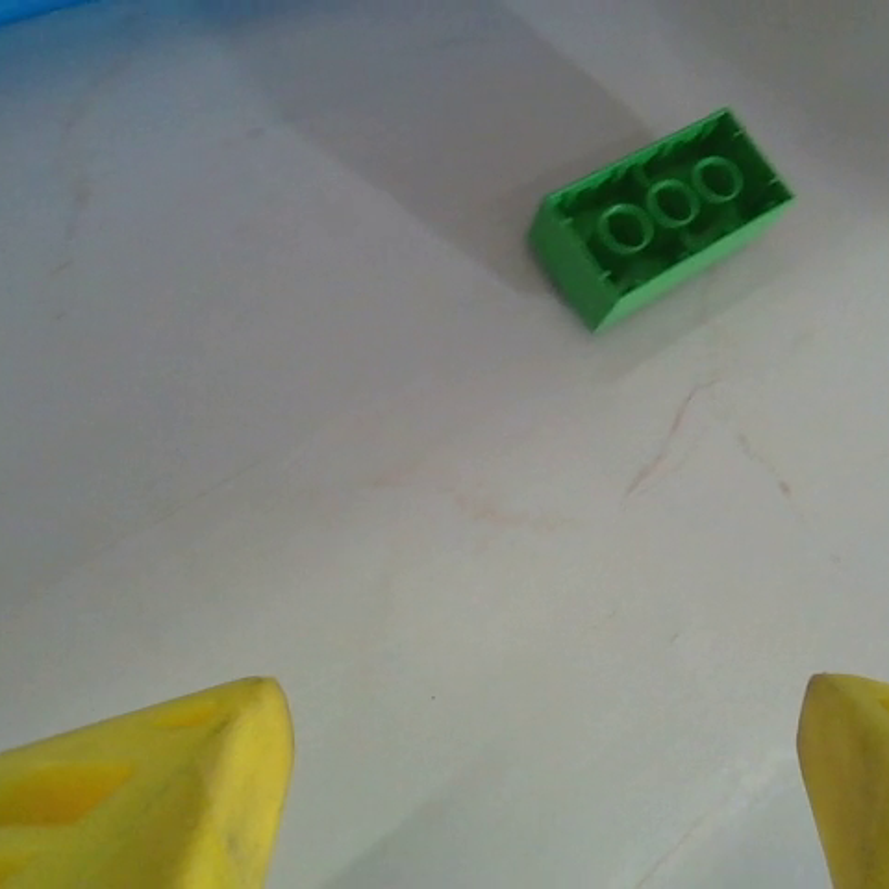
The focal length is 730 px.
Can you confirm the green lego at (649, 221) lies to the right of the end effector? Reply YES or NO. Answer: YES
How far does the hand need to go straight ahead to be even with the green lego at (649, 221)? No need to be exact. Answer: The green lego at (649, 221) is 12 cm ahead.
